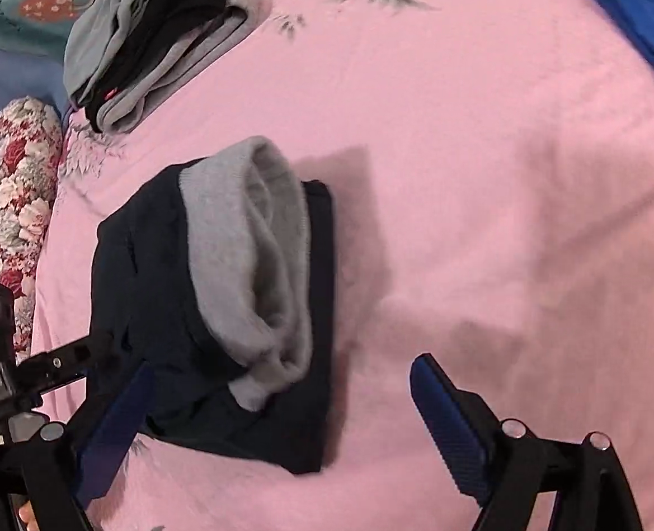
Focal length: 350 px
Q: Where in the image do you see a floral pillow, and how far from the camera (in millimeters)? Format: JSON
A: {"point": [5, 192], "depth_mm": 436}
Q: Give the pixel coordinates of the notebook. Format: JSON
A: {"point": null}
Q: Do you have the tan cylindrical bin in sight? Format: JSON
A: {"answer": false}
